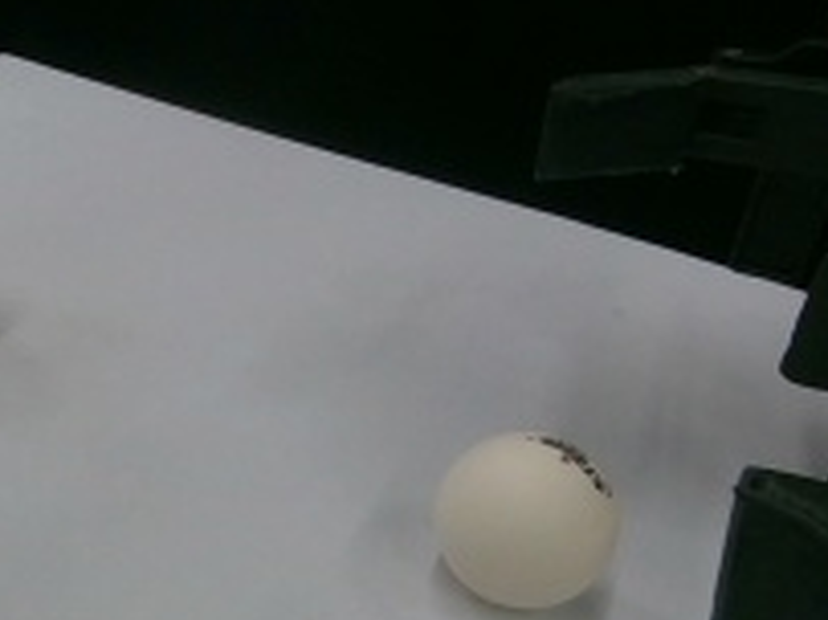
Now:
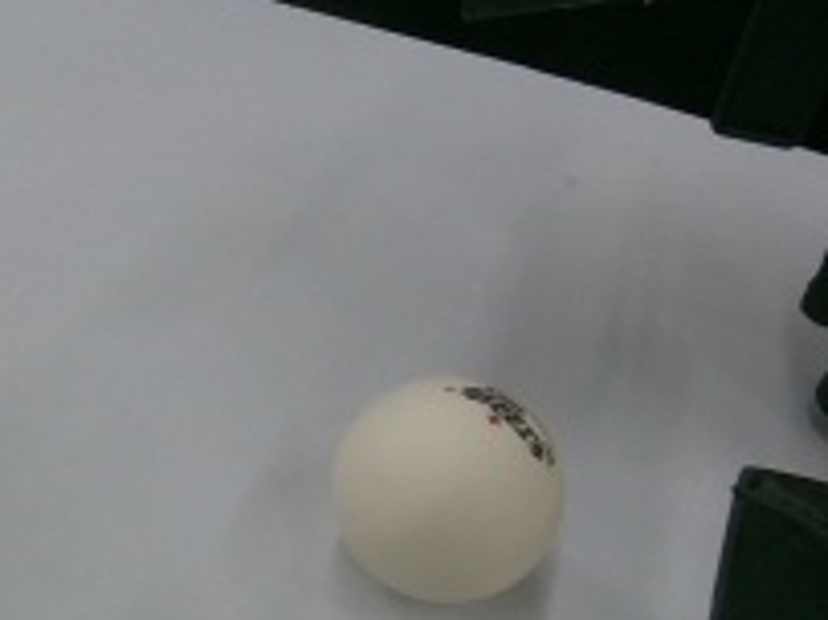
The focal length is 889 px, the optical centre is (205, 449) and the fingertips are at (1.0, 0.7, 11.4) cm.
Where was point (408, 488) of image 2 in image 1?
[498, 508]
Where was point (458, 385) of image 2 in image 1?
[537, 436]
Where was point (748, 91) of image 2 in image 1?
[756, 241]
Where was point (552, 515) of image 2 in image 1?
[611, 537]
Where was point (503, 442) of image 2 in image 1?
[572, 476]
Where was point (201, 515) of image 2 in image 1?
[324, 541]
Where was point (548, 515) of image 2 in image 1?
[607, 537]
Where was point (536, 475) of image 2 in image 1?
[597, 504]
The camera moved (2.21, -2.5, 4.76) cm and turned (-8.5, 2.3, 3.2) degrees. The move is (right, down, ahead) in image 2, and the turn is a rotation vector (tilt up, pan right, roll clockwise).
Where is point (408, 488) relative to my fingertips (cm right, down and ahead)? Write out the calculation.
Match in image 1: (498, 508)
Lens distortion: small
Corrected for the turn = (498, 508) rotated by (8.5, -2.3, -3.2) degrees = (459, 361)
Disparity in y = 361 - 488 = -127 px
Pixels from centre = 361 - 449 = -88 px
Depth = (focal length * move down - pixels from centre * move ahead) / disparity = (889 * (-2.5) - (-88) * 4.76) / (-127) = (-2222.5 - (-418.88)) / (-127) = -1803.62 / (-127) = 14.2 cm
Right of the camera = (x - centre x) * depth / focal length = (408 - 205) * 14.2 / 889 = 3.2 cm
Down from the camera = (y - centre y) * depth / focal length = (488 - 449) * 14.2 / 889 = 0.6 cm
Offset = (right, down, depth) - fingertips = (3.2, 0.6, 14.2) - (1.0, 0.7, 11.4) = (2.2, -0.1, 2.8) cm
Would closing now pinch that exact spot? no
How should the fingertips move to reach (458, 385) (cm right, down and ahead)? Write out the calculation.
Match in image 1: (537, 436)
Lens distortion: small
Corrected for the turn = (537, 436) rotated by (8.5, -2.3, -3.2) degrees = (496, 286)
Disparity in y = 286 - 385 = -99 px
Pixels from centre = 286 - 449 = -163 px
Depth = (focal length * move down - pixels from centre * move ahead) / disparity = (889 * (-2.5) - (-163) * 4.76) / (-99) = (-2222.5 - (-775.88)) / (-99) = -1446.62 / (-99) = 14.6 cm
Right of the camera = (x - centre x) * depth / focal length = (458 - 205) * 14.6 / 889 = 4.2 cm
Down from the camera = (y - centre y) * depth / focal length = (385 - 449) * 14.6 / 889 = -1.1 cm
Offset = (right, down, depth) - fingertips = (4.2, -1.1, 14.6) - (1.0, 0.7, 11.4) = (3.2, -1.8, 3.2) cm
Would closing now pinch that exact spot? no
